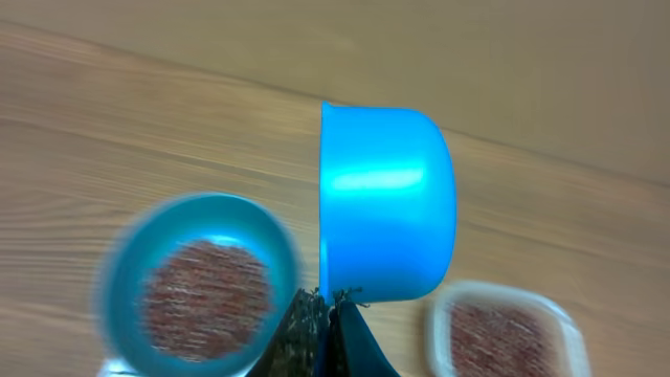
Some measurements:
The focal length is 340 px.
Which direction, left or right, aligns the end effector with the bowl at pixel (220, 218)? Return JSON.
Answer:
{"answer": "left"}
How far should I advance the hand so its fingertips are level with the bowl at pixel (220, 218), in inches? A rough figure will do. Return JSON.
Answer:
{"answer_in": 10}
